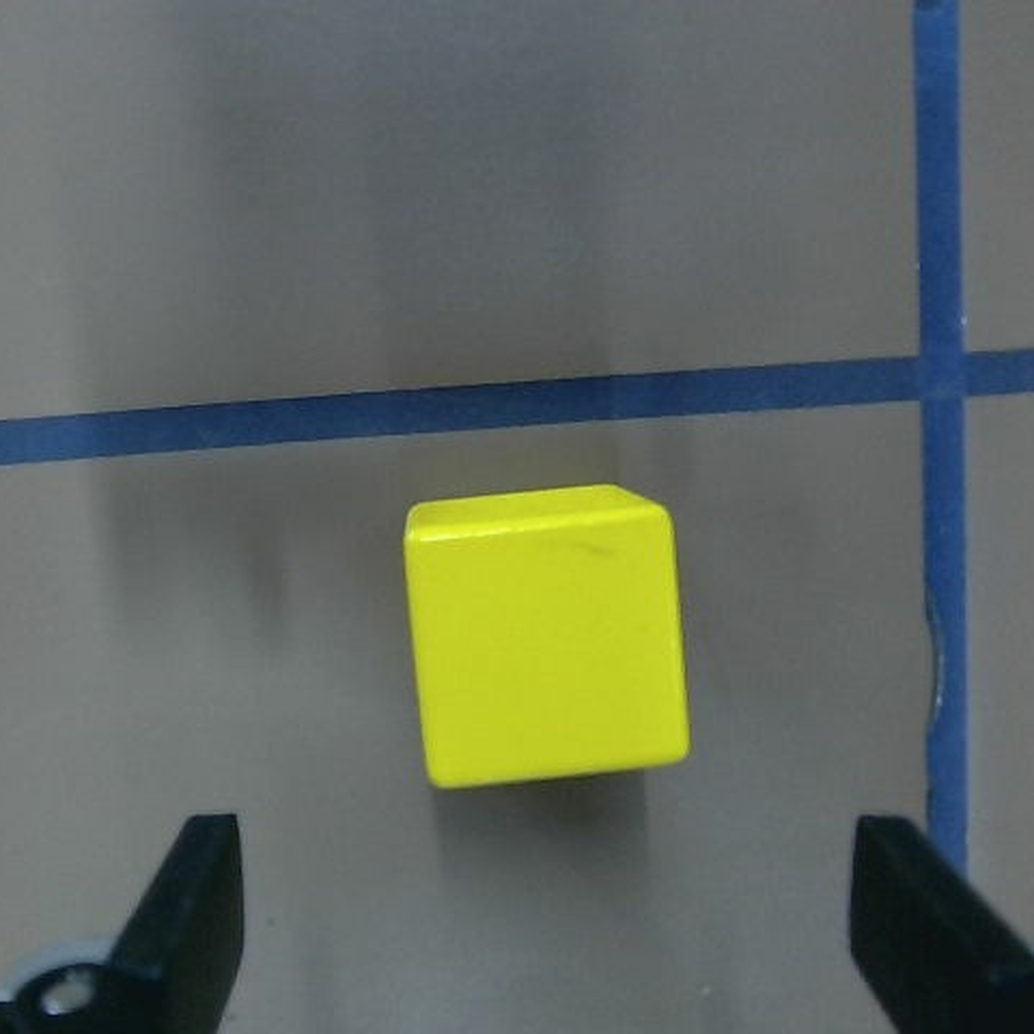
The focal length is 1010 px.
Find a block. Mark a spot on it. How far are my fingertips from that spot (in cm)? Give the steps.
Where the fingertips would meet: pixel (527, 759), depth ~ 15.9 cm
Block: pixel (546, 612), depth ~ 18.7 cm
Ahead = object depth - fingertip depth = 18.7 - 15.9 = 2.8 cm
Right of the fingertips ~ 0.5 cm
Down from the fingertips ~ -2.1 cm
Distance = sqrt(ahead**2 + right**2 + down**2) = sqrt(2.8**2 + 0.5**2 + (-2.1)**2) = 3.5 cm
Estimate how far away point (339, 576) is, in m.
0.24
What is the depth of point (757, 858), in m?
0.25
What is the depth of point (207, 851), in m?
0.13
